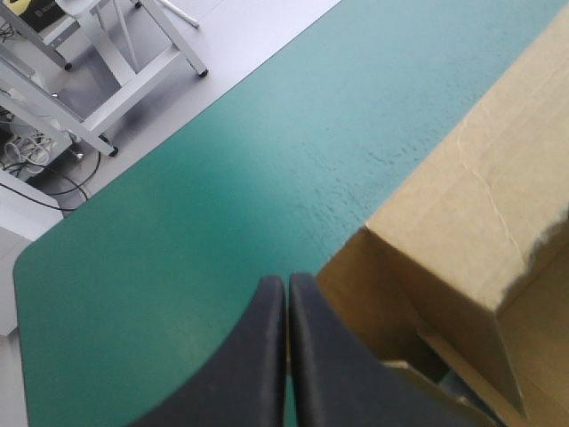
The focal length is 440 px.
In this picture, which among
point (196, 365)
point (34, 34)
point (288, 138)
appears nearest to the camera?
point (196, 365)

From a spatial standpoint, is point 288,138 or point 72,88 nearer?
point 288,138

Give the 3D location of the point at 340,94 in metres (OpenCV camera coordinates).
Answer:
(0.079, -0.128, 0.581)

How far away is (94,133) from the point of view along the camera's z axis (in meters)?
1.763

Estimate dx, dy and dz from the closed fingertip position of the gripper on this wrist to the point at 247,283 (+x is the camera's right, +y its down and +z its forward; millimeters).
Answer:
(-39, 72, 375)

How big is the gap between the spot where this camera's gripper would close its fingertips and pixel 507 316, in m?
0.324

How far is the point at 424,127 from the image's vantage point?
502mm

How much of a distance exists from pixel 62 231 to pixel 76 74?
184.6cm

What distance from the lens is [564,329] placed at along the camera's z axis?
0.353m

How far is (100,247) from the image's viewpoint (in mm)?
621

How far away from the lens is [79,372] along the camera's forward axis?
526 mm

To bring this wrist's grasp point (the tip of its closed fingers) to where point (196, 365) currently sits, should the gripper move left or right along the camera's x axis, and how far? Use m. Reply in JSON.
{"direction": "left", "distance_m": 0.091}

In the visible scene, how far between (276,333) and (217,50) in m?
1.983

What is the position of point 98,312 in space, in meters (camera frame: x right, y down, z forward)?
(-0.232, 0.154, 0.562)

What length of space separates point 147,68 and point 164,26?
0.753 feet

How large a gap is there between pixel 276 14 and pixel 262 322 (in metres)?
1.972

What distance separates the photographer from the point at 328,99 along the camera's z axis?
58.6cm

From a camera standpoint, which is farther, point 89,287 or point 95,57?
point 95,57

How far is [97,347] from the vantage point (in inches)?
21.04

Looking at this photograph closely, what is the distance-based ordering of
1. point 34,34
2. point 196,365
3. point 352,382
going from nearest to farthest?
1. point 352,382
2. point 196,365
3. point 34,34

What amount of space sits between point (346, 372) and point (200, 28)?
2.201 meters

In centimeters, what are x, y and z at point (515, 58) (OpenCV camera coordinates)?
(26.3, -15.0, 50.0)

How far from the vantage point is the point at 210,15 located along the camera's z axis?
2.115 m

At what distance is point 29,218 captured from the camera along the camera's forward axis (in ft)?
4.970

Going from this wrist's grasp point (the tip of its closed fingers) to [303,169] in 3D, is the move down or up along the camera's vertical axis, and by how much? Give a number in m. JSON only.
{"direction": "up", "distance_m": 0.059}

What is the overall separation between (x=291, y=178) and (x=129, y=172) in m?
0.282
